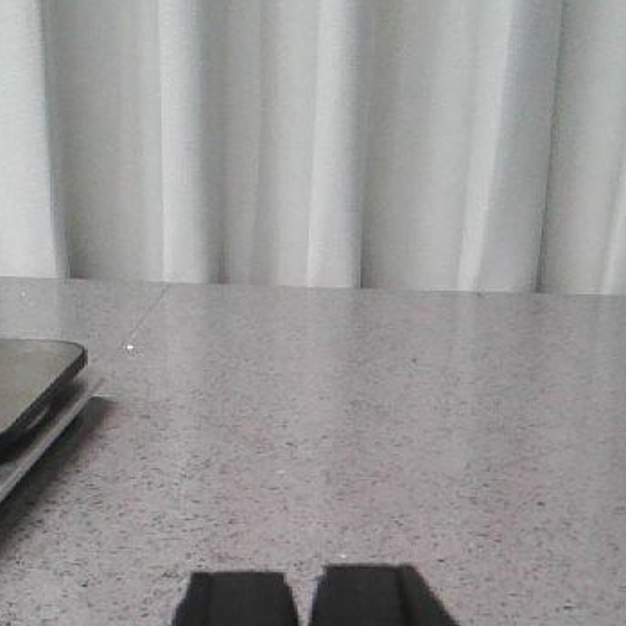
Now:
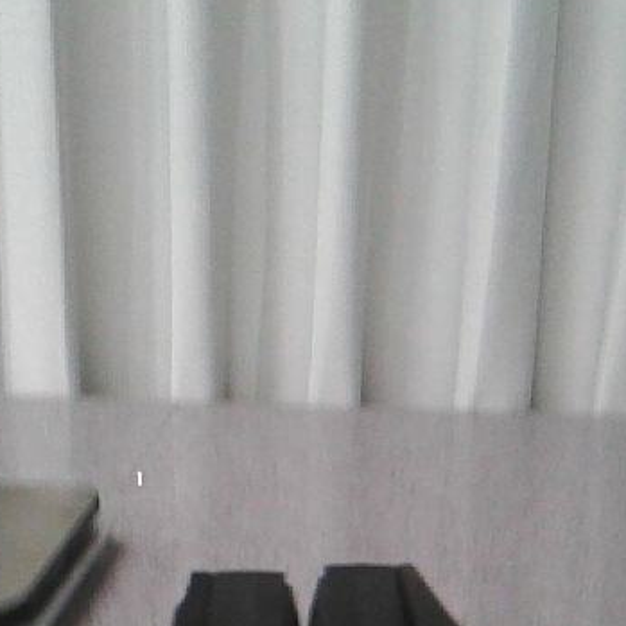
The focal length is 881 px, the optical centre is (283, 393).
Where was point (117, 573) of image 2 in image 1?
[106, 426]
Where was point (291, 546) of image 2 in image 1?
[288, 407]
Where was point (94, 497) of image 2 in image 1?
[81, 353]
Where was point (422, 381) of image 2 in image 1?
[424, 262]
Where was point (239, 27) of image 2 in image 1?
out of view
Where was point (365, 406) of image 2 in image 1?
[364, 287]
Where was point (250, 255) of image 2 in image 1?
[244, 127]
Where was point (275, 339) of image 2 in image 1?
[271, 219]
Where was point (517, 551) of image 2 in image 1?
[523, 409]
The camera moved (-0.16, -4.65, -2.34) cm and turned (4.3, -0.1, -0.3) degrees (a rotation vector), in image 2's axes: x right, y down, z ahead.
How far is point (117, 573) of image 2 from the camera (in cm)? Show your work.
Match in image 1: (106, 426)
Lens distortion: small
Without the rotation = (106, 426) rotated by (-4.3, 0.1, 0.3) degrees = (106, 492)
Disparity in y = 492 − 573 = -81 px
Pixels from centre = 492 − 393 = 99 px
Depth = (focal length × move down − pixels from centre × move ahead) / disparity = (881 × (-4.65) − 99 × (-2.34)) / (-81) = (-4096.65 − (-231.66)) / (-81) = -3864.99 / (-81) = 47.7 cm
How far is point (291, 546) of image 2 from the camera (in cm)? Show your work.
Match in image 1: (288, 407)
Lens distortion: small
Without the rotation = (288, 407) rotated by (-4.3, 0.1, 0.3) degrees = (289, 473)
Disparity in y = 473 − 546 = -73 px
Pixels from centre = 473 − 393 = 80 px
Depth = (focal length × move down − pixels from centre × move ahead) / disparity = (881 × (-4.65) − 80 × (-2.34)) / (-73) = (-4096.65 − (-187.2)) / (-73) = -3909.45 / (-73) = 53.6 cm
